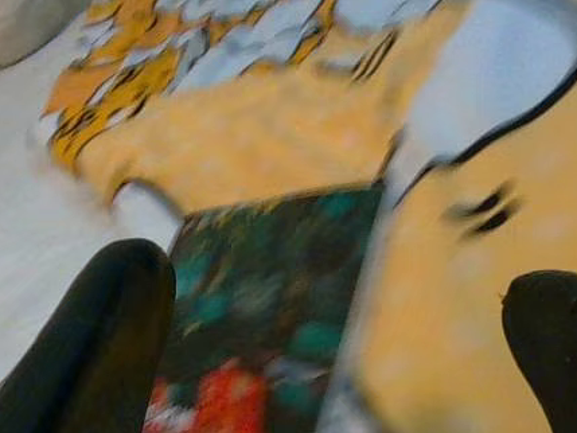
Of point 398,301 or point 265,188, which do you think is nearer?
point 398,301

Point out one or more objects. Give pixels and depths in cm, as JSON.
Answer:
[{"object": "yellow blanket", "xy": [511, 234], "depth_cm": 17.2}]

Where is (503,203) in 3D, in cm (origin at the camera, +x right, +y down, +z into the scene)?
(7.1, -0.4, 18.0)

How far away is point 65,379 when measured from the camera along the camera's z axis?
6.2 centimetres

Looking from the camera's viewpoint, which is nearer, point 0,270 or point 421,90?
point 421,90

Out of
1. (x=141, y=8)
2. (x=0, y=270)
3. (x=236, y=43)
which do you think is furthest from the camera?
(x=141, y=8)

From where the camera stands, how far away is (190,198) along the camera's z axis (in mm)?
319

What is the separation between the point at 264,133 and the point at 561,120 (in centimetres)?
17.3

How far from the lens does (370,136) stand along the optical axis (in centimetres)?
26.5

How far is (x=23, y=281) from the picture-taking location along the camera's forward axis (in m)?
0.422

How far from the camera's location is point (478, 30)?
23.5 centimetres

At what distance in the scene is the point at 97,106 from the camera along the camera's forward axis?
51.1cm

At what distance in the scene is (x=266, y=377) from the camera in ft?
0.656

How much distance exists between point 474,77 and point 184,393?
0.174 m

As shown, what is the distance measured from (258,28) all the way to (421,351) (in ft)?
1.470

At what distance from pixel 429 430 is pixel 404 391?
0.014 meters

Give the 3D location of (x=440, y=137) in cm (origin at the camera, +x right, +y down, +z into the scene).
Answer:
(5.9, -3.0, 21.4)

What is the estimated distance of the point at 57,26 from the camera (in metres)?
1.039
